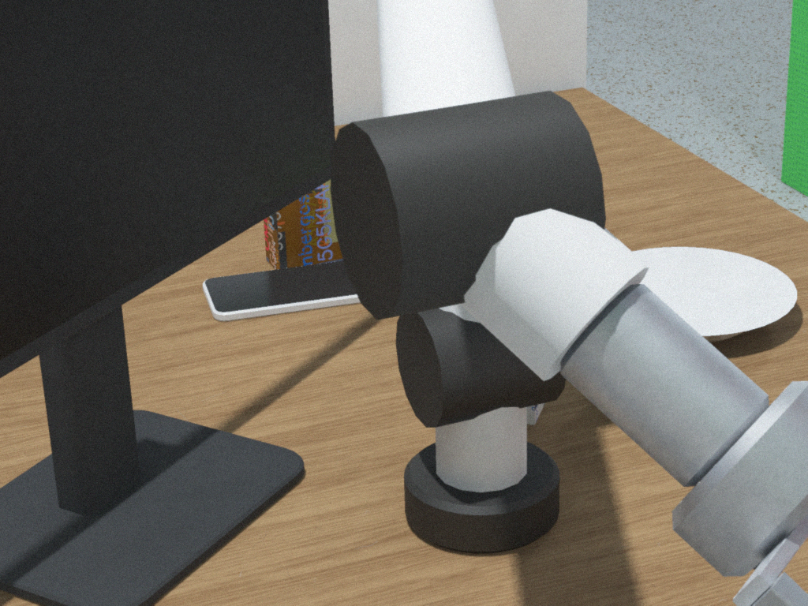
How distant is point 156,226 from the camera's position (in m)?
1.121

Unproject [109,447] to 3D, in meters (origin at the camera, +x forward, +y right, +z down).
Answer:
(1.138, -0.194, 0.095)

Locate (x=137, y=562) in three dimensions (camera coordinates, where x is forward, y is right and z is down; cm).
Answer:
(108.2, -16.7, 16.2)

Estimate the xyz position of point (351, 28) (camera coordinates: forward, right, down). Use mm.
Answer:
(1843, -56, -292)

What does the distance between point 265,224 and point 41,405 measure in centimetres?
30.3

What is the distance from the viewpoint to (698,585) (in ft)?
3.472

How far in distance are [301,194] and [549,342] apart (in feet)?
2.121

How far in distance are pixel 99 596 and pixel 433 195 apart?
0.509 m

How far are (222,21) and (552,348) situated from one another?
56.6 cm

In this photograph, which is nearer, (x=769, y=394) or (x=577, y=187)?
(x=577, y=187)

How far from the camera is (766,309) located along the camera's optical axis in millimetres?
1387

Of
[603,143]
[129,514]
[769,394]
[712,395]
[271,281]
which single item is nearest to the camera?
[712,395]

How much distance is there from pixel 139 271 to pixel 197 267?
1.350 ft

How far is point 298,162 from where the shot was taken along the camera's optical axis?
125.6cm

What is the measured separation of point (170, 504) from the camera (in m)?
1.144

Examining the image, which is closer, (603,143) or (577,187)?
(577,187)

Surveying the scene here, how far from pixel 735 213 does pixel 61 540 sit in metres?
0.760

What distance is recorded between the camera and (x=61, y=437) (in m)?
1.116

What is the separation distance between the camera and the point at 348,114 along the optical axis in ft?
6.170

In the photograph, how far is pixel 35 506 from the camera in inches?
45.14

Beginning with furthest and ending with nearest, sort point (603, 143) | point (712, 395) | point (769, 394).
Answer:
point (603, 143) → point (769, 394) → point (712, 395)

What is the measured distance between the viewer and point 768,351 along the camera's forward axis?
1.344m
